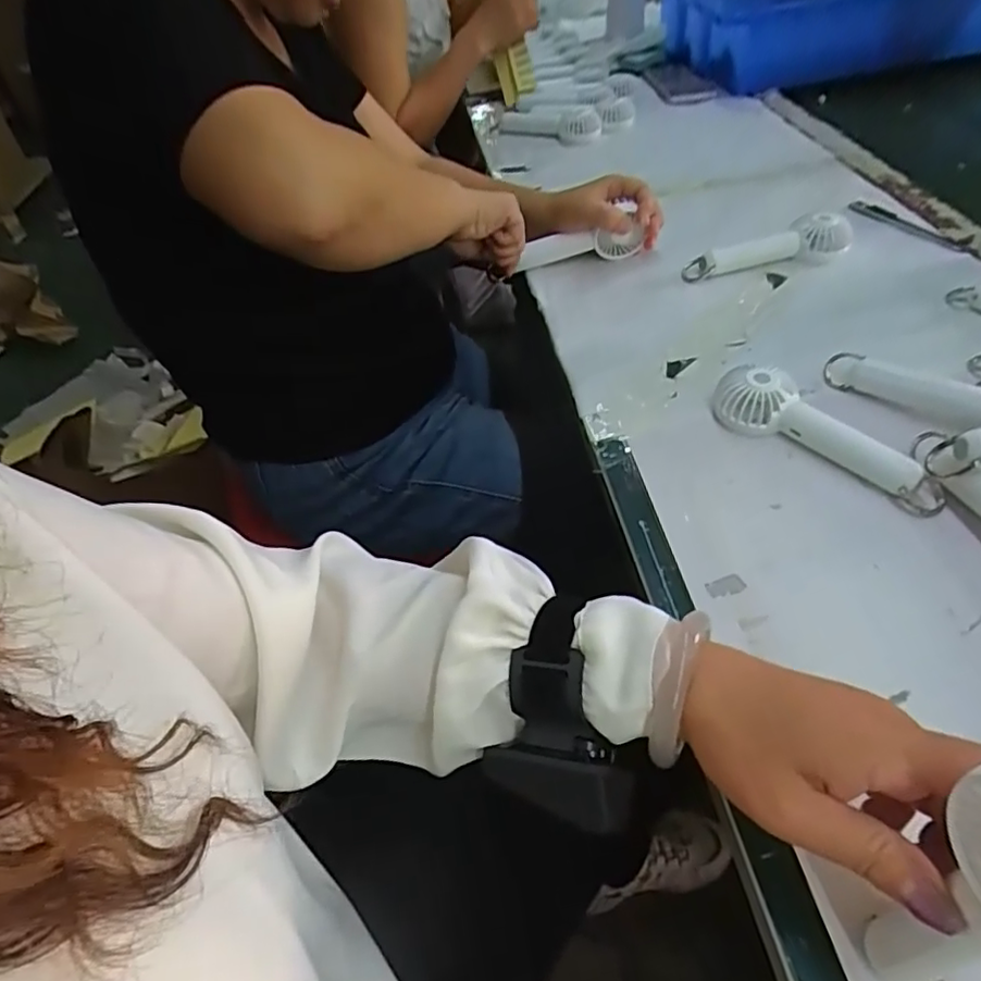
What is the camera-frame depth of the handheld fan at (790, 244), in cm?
63.0
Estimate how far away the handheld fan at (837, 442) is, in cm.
45.4
